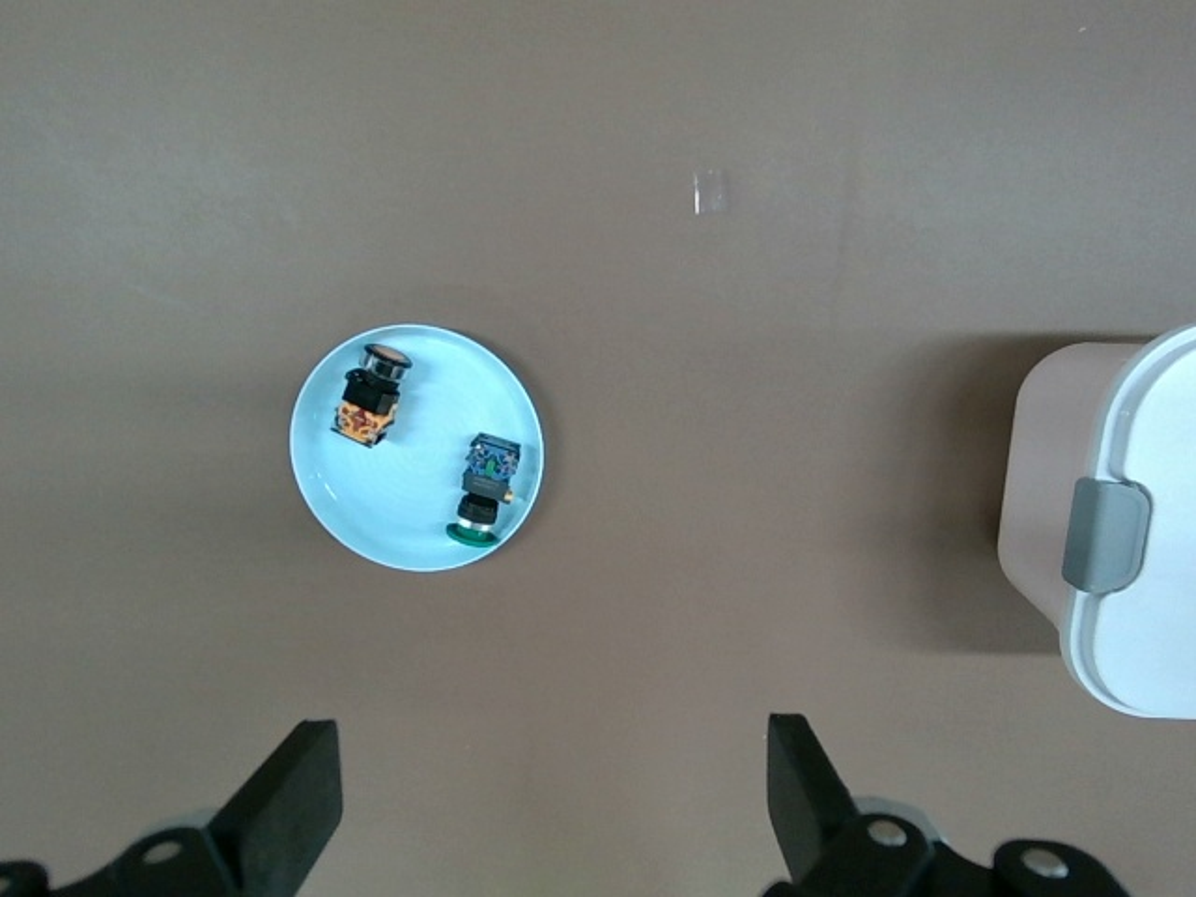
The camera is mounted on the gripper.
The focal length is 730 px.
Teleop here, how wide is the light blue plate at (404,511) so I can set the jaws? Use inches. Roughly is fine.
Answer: About 7 inches across.
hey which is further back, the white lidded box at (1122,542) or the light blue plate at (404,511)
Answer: the light blue plate
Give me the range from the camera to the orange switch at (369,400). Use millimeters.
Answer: 508 millimeters, roughly.
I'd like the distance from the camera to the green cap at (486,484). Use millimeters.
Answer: About 518 millimeters from the camera.
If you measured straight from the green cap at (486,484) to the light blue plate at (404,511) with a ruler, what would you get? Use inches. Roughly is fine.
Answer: It comes to 3 inches.
